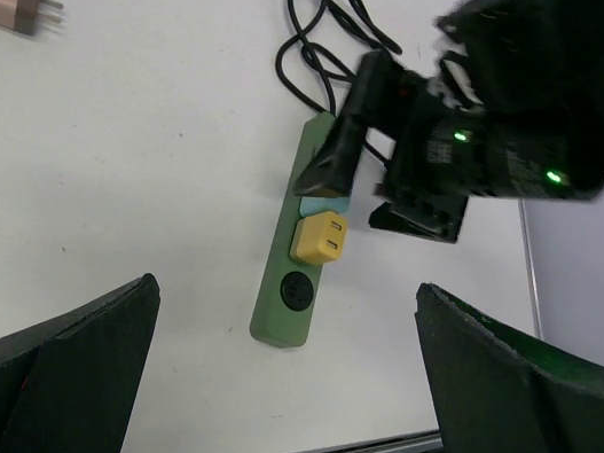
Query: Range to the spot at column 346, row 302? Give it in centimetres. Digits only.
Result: 48.1
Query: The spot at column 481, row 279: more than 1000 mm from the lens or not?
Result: no
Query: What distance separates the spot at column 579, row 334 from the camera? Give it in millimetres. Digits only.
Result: 729
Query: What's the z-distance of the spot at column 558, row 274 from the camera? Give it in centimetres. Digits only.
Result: 77.0
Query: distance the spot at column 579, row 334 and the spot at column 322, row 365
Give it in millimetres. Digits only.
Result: 524
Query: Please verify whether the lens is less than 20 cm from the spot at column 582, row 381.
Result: yes
